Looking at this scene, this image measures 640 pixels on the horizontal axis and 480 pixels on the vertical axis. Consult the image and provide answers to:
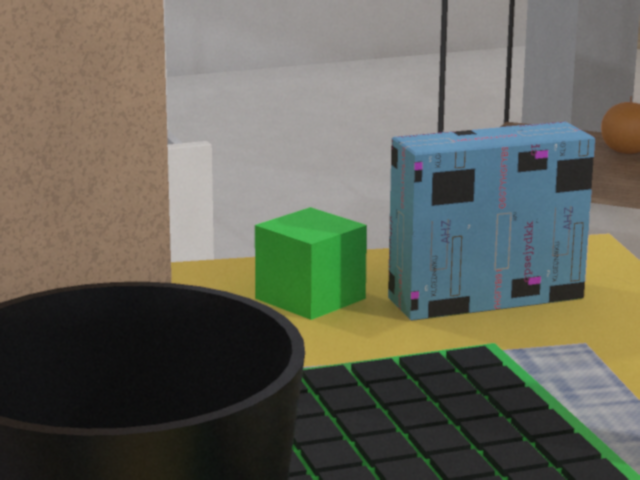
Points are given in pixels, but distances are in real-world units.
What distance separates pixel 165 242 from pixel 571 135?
0.889 feet

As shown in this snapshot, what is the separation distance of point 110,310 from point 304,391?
16.3cm

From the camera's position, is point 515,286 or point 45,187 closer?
point 45,187

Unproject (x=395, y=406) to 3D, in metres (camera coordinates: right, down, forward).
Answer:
(0.026, 0.058, 0.535)

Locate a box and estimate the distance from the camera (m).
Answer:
(489, 218), 0.647 m

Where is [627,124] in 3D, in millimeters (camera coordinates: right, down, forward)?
(422, -158, 2114)

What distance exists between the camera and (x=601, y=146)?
2.189 meters

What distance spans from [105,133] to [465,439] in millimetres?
176

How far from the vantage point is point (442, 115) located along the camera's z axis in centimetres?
201.2

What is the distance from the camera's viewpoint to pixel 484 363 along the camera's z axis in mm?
569

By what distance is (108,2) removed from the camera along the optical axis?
0.397m

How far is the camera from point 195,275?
27.57 inches

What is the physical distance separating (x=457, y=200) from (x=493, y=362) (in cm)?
9.3

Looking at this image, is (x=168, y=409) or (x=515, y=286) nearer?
(x=168, y=409)

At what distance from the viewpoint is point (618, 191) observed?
6.541 ft

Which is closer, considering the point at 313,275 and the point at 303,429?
the point at 303,429

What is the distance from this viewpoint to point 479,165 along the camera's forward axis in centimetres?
63.7

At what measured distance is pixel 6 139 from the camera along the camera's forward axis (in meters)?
0.386
